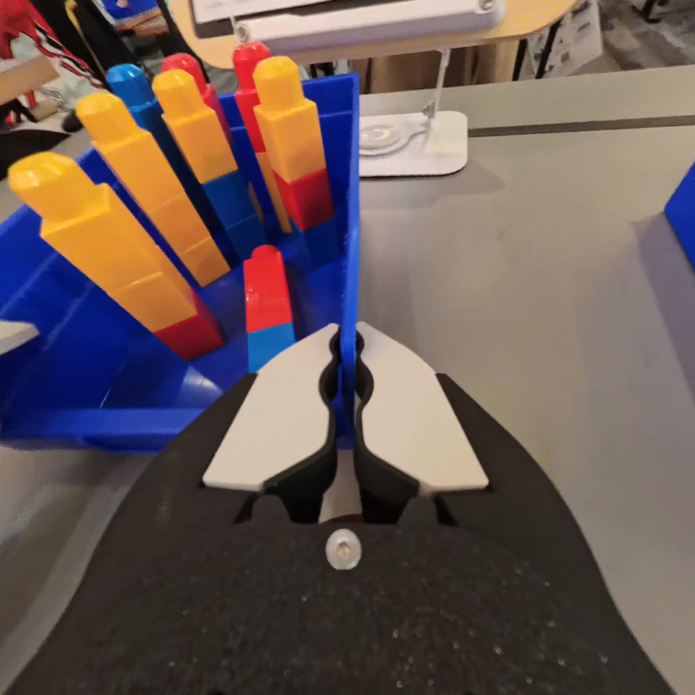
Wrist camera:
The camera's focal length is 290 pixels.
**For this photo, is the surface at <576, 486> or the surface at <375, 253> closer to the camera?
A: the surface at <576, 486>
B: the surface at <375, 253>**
A

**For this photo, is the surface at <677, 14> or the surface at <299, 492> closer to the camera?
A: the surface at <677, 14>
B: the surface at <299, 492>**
B

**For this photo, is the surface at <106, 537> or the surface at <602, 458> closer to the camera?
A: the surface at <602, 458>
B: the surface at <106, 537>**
B

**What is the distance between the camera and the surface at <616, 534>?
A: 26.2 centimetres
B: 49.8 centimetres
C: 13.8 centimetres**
C

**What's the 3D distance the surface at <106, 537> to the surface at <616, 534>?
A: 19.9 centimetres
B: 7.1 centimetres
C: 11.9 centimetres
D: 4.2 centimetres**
A

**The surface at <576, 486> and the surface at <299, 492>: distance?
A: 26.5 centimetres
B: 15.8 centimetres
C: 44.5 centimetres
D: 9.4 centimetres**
B

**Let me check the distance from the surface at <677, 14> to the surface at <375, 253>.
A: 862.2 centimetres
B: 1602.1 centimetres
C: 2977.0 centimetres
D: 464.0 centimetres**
D

